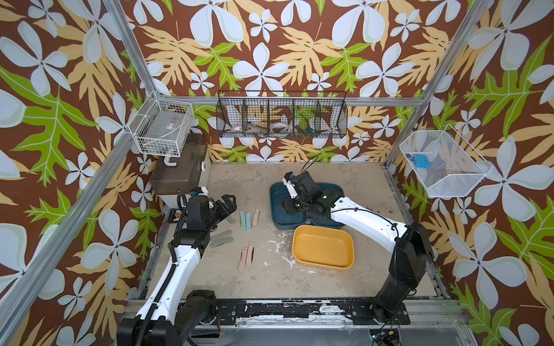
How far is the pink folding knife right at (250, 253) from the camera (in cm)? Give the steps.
Physical span ≈ 10.0 cm
Opposite edges: (248, 265), (252, 241)
Span in pixels = √((252 − 248)² + (265 − 241)²) = 24 px
Focal length ≈ 210 px
Distance from the camera = focal length × physical span / span in pixels = 210 × 10.0 / 24 = 87.5 cm
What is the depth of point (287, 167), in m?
1.221
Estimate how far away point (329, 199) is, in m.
0.601
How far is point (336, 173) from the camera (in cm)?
119.1
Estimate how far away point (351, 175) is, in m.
1.177
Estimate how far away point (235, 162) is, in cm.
127.1
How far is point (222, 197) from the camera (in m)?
0.731
